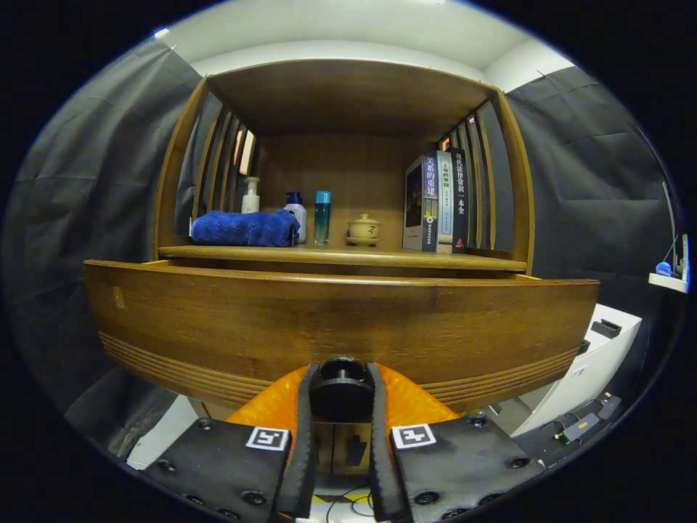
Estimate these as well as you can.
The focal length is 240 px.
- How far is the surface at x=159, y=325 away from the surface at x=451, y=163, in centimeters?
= 59.0
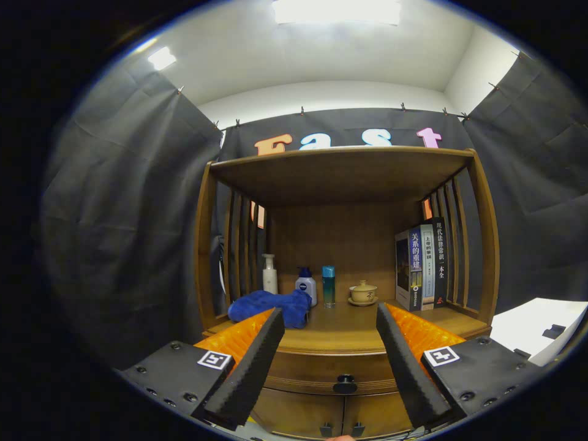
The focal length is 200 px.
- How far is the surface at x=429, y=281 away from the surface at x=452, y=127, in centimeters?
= 158.0
